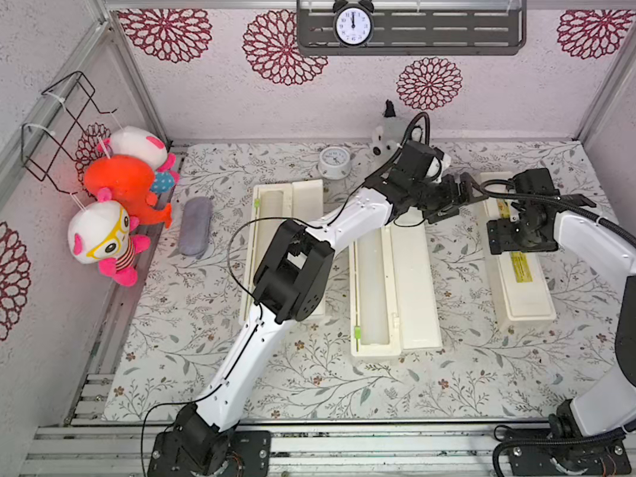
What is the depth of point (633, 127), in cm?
107.2
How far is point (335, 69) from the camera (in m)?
1.118
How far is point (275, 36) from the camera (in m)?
1.037
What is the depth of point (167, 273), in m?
0.982
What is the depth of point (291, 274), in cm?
65.1
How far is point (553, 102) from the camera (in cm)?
119.4
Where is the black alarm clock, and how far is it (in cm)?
(354, 20), 91.5 cm
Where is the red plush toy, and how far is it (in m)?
(127, 179), 0.888 m
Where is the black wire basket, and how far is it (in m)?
(51, 135), 0.765 m
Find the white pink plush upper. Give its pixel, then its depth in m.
(128, 140), 0.959 m
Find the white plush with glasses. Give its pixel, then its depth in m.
(99, 233), 0.813 m
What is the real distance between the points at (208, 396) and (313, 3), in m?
0.772
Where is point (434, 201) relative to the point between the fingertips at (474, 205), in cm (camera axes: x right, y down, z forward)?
-10.0, -1.2, -7.1
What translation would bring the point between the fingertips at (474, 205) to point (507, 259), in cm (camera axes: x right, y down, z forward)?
4.8, 10.5, -6.8
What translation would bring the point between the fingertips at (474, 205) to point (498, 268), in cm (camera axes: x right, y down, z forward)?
3.0, 12.2, -6.6
